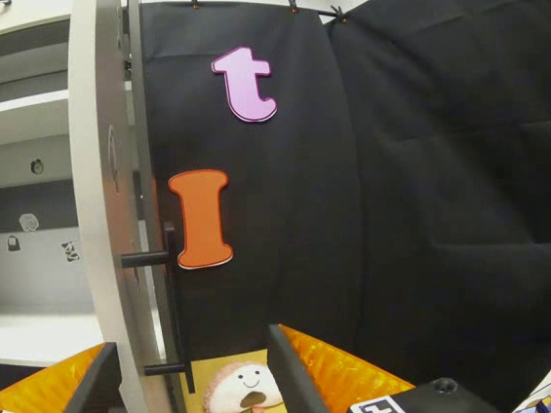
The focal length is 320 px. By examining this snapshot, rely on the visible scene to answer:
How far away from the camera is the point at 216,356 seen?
282 millimetres

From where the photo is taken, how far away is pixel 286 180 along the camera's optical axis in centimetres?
30.0

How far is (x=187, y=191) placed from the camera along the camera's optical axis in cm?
26.4

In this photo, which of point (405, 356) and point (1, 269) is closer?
point (1, 269)

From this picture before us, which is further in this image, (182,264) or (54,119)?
(182,264)

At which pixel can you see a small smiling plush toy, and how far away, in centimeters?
[243, 389], 19.0 centimeters

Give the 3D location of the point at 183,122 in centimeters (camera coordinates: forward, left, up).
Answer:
(26.0, 7.8, 8.6)

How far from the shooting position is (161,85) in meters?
0.25

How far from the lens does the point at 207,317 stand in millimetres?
276

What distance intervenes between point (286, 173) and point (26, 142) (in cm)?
23.0

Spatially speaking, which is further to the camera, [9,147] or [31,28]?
[9,147]

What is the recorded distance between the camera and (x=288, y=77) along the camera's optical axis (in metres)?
0.30

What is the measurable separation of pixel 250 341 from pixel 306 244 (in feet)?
0.42

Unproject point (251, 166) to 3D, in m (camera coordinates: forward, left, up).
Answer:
(0.286, 0.022, 0.042)

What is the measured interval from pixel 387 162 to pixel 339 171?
52 millimetres

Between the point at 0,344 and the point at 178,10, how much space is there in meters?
0.37

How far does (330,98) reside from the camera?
0.32 metres

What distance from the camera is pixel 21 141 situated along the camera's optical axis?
0.17 meters
